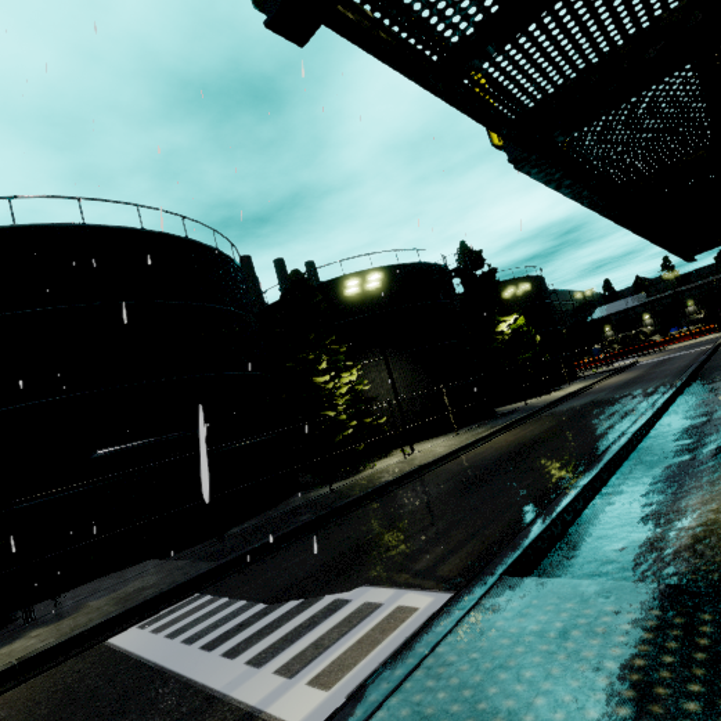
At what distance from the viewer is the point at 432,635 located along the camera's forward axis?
4.94 metres

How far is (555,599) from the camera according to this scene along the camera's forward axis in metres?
5.04

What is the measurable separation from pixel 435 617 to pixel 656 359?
168ft

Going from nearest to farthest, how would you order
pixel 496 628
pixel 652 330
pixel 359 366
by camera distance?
pixel 496 628
pixel 359 366
pixel 652 330

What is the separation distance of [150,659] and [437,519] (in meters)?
6.41

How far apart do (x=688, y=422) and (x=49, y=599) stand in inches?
791

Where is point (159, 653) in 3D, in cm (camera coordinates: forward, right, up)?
(722, -335, -492)

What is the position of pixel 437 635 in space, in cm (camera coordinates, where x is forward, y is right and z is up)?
(491, 87, -310)

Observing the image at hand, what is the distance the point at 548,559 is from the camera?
7203 millimetres

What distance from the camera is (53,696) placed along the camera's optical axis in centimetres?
671

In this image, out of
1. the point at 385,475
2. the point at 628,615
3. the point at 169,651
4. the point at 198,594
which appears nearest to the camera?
the point at 628,615

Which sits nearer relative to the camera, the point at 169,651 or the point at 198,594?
the point at 169,651

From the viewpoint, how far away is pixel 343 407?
26206 millimetres

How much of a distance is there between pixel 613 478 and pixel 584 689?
8.23m

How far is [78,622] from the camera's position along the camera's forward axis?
370 inches

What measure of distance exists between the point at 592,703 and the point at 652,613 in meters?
1.40

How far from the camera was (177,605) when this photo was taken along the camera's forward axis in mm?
9515

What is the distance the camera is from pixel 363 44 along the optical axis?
111 inches

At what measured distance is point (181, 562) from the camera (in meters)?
12.4

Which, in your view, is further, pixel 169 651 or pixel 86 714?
pixel 169 651

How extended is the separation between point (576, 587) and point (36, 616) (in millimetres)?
12739

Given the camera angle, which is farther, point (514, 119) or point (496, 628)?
point (496, 628)

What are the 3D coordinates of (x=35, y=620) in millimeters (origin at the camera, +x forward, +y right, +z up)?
(10538, -7958, -6395)
